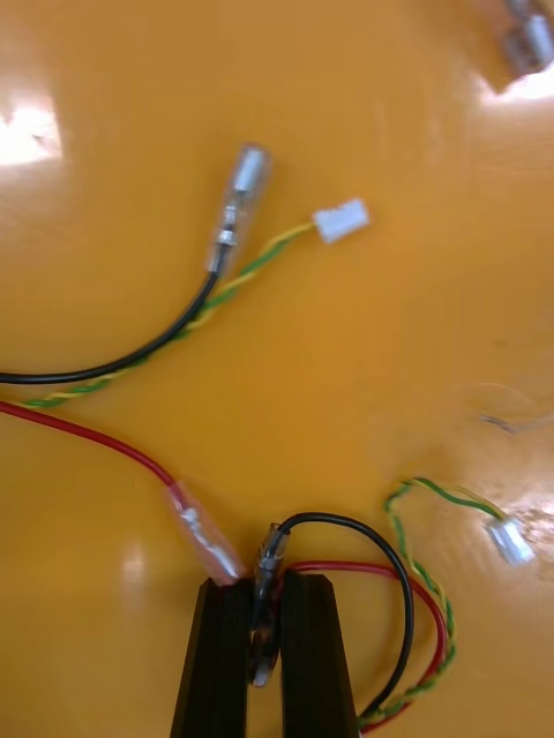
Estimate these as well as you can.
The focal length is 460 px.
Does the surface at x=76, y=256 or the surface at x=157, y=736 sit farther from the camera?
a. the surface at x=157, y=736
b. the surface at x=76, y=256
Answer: a. the surface at x=157, y=736
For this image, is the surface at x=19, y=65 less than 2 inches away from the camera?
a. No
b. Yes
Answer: a. No
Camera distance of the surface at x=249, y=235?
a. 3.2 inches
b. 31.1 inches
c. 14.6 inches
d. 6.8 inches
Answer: a. 3.2 inches
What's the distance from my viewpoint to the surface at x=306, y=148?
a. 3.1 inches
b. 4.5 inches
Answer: a. 3.1 inches
